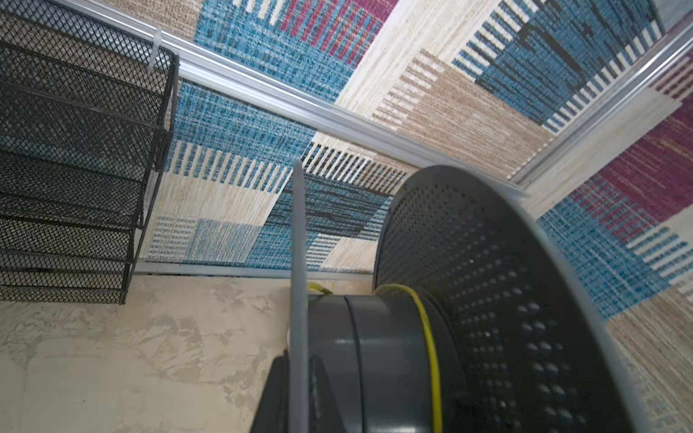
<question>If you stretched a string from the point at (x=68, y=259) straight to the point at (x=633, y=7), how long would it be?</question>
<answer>The point at (x=68, y=259) and the point at (x=633, y=7) are 37.4in apart.</answer>
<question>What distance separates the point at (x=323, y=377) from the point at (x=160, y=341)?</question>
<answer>The distance separating the point at (x=323, y=377) and the point at (x=160, y=341) is roughly 19.3in.</answer>
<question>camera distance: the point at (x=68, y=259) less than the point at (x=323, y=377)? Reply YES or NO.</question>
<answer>NO.</answer>
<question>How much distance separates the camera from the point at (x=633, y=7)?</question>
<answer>Measured from the camera, the point at (x=633, y=7) is 21.6in away.</answer>
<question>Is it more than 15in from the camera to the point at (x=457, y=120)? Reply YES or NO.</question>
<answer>YES.</answer>
